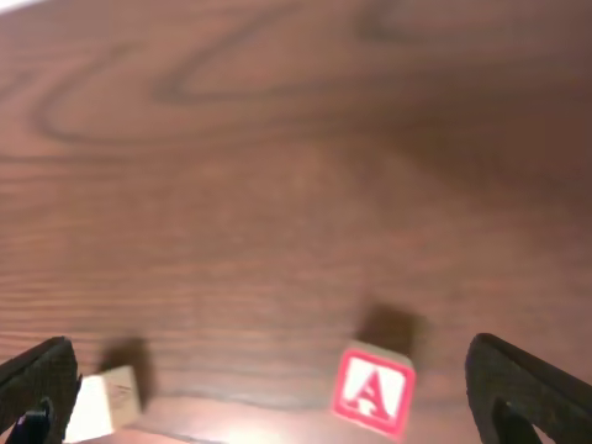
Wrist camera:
point (137, 379) camera depth:
9.2 in
direct distance point (542, 247)–point (183, 30):
9.8 in
range to point (290, 304):
8.7 in
point (366, 64) depth from viewpoint:
9.1 in
